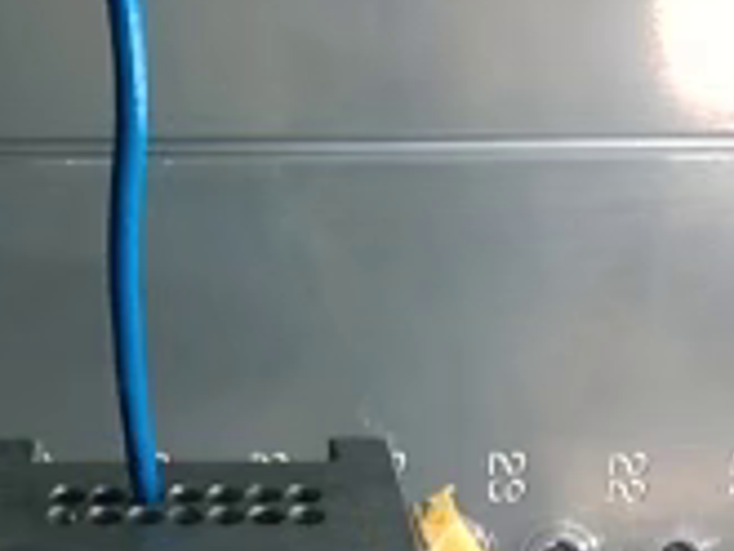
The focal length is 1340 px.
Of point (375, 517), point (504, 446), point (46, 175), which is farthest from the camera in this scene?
point (504, 446)

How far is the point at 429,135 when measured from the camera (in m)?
0.215

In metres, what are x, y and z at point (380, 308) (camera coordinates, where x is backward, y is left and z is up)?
(-0.221, -0.002, -0.005)

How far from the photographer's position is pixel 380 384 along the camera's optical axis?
0.733 feet

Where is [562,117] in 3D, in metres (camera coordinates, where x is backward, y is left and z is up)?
(-0.218, -0.030, 0.024)

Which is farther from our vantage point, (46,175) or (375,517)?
(46,175)

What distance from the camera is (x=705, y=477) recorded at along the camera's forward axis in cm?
23.5

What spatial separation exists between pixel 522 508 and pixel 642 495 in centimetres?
2.0

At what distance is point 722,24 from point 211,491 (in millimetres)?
129

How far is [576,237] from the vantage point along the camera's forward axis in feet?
0.730

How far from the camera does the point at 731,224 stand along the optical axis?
0.740 feet

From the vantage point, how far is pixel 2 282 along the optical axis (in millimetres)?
211

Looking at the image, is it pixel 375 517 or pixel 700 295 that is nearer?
pixel 375 517

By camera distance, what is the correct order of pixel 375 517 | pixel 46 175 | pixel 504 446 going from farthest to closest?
pixel 504 446, pixel 46 175, pixel 375 517

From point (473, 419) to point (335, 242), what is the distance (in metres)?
0.039

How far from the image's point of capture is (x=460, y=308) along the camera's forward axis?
0.223m

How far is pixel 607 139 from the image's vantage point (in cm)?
22.0

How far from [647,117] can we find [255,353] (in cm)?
7.1

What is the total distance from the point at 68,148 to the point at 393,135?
0.051 meters

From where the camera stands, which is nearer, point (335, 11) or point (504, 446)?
point (335, 11)

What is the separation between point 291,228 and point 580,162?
4.6cm

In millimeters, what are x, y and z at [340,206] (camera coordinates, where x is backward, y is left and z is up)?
(-216, 4, 11)

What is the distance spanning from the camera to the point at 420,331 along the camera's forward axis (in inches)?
8.76
